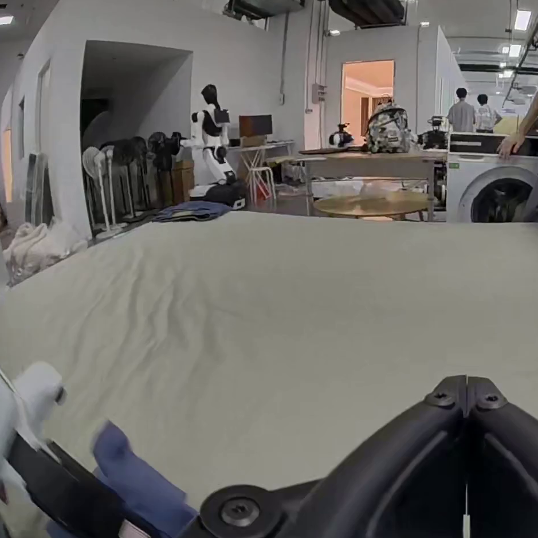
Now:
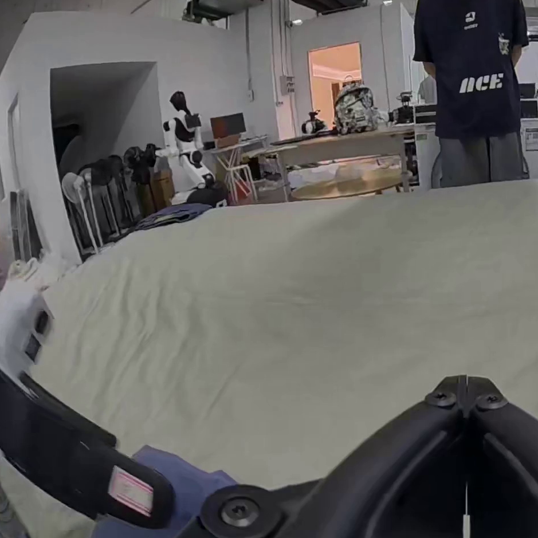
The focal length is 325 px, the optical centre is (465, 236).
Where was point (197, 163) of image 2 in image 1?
[221, 159]
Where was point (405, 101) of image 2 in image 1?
[436, 126]
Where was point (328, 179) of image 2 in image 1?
[352, 195]
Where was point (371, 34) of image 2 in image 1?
[407, 54]
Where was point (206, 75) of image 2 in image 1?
[239, 73]
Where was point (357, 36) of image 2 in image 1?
[392, 54]
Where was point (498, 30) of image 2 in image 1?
moved
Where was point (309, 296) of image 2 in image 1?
[338, 328]
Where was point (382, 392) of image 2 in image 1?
hidden
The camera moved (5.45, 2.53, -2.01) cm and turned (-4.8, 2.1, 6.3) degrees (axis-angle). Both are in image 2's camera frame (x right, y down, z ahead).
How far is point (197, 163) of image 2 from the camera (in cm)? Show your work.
In image 1: (221, 159)
Lens distortion: too large to triangulate
Estimated depth ≈ 292.9 cm
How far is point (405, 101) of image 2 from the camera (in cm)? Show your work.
In image 1: (436, 126)
Lens distortion: too large to triangulate
Estimated depth ≈ 275.4 cm
